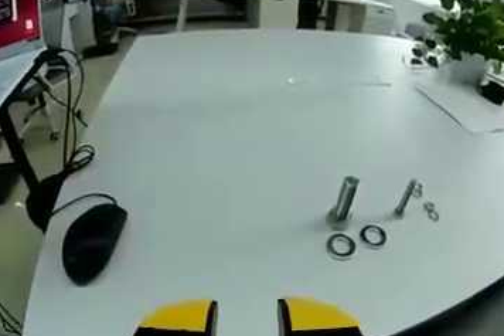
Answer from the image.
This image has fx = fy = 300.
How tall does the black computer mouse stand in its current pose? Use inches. 1.3 in
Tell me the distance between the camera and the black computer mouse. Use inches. 11.6 in
